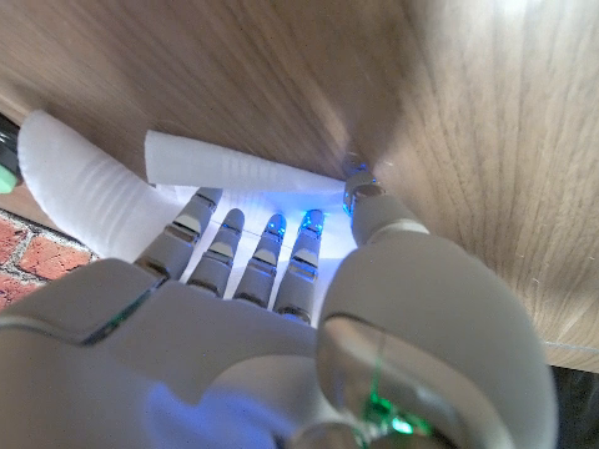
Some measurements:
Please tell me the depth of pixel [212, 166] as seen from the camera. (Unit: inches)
4.6

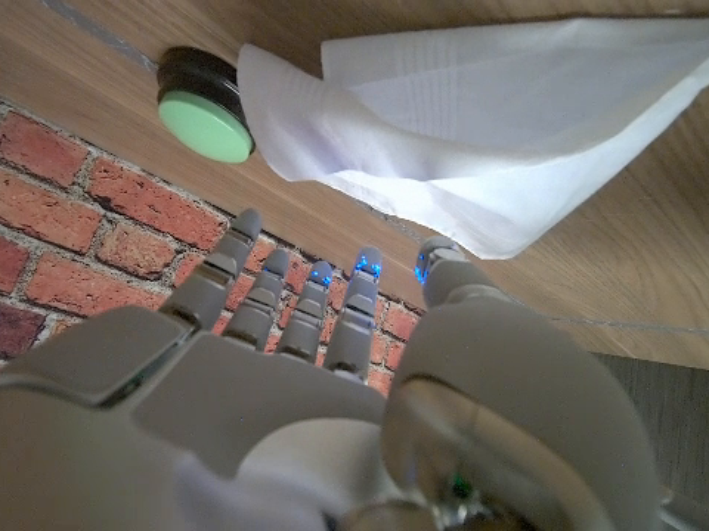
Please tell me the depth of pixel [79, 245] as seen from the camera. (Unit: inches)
15.7

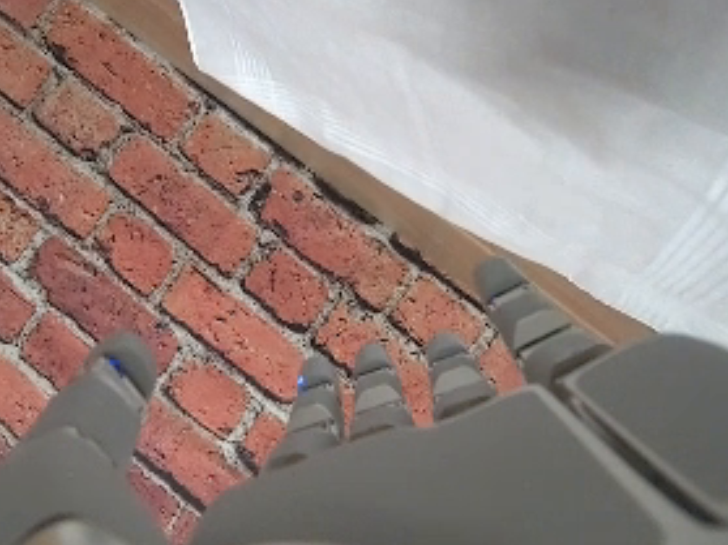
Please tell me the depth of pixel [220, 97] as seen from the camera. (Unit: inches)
24.7

